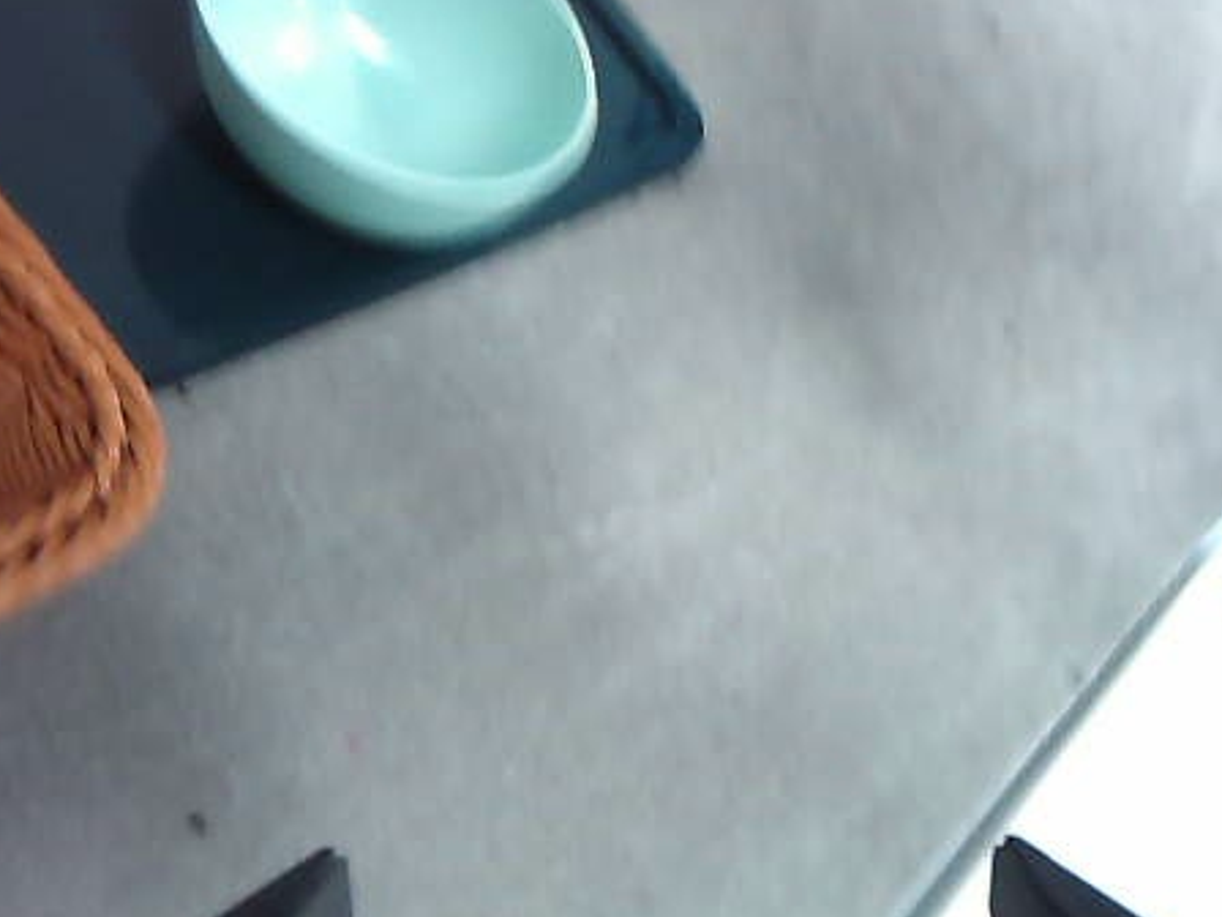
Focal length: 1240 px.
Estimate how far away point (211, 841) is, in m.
0.307
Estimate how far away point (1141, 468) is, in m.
0.552
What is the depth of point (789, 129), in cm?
52.5
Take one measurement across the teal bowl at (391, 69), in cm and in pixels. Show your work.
Physical span ≈ 11.6 cm
Edges: (205, 88), (595, 88)
Span in pixels = 595 − 205 = 390 px
